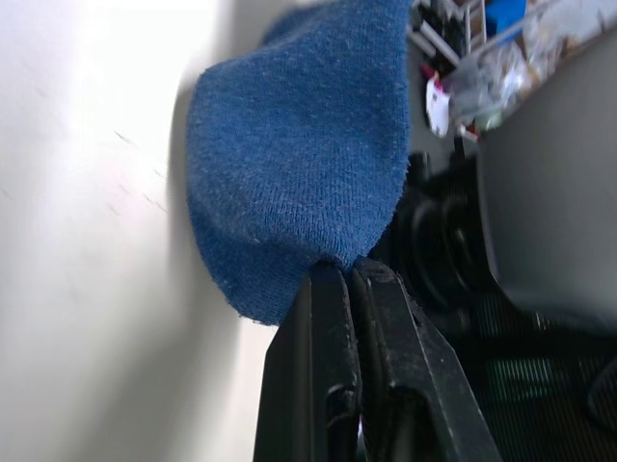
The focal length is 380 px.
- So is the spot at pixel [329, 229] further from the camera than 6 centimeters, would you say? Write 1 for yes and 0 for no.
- 1
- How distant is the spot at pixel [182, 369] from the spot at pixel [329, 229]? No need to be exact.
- Close to 6 centimeters.
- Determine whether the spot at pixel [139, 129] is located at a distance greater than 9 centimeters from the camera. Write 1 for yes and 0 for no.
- 1
